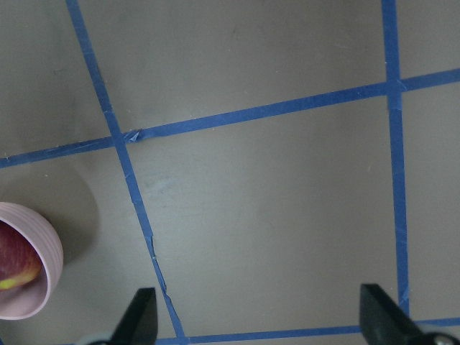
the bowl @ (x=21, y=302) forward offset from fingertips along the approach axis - 0.160 m
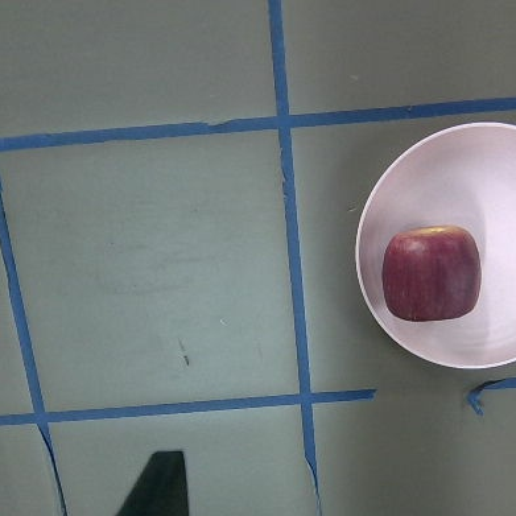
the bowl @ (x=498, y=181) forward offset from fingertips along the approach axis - 0.363 m
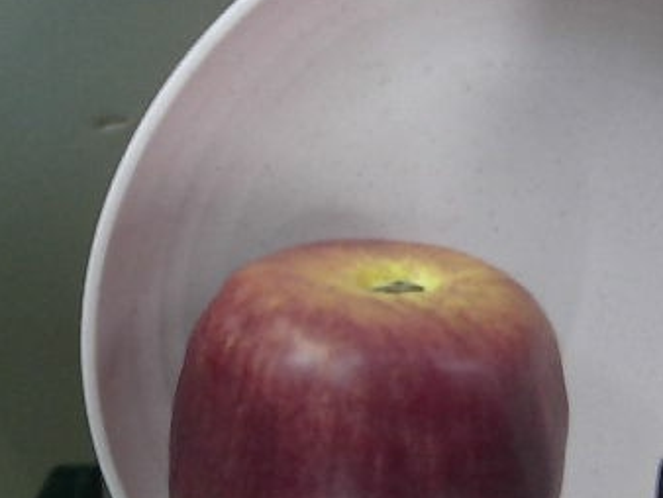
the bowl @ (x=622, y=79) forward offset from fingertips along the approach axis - 0.055 m
